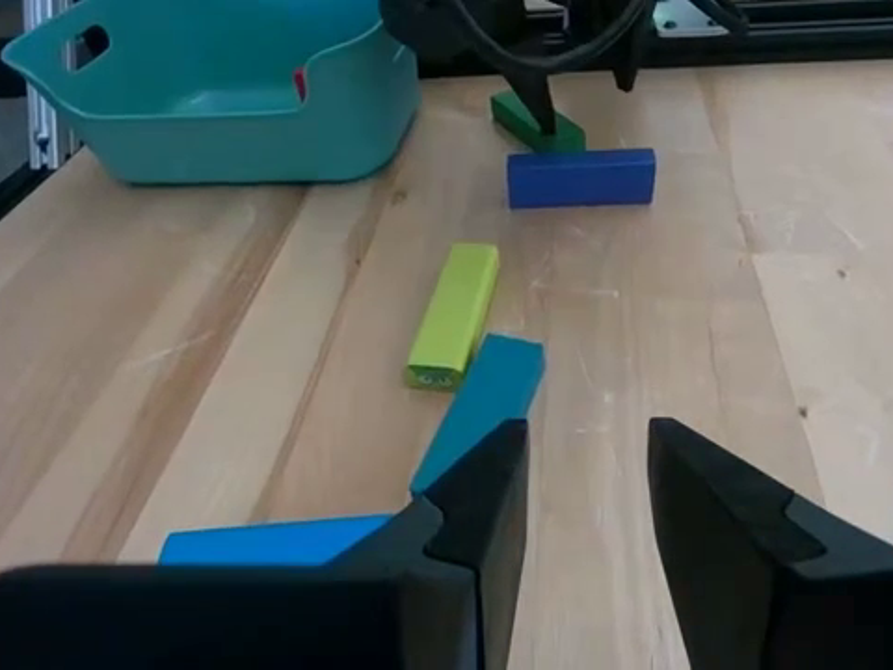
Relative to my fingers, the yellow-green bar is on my left.
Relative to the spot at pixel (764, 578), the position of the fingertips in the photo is higher.
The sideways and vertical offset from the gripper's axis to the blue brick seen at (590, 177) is 0.8 in to the right and 0.9 in up.
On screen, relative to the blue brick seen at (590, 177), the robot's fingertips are lower.
